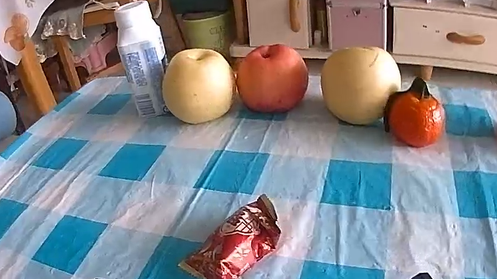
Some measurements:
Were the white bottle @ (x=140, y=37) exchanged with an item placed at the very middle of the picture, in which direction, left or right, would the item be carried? left
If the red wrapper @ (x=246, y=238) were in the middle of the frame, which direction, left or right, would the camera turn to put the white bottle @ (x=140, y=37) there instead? left
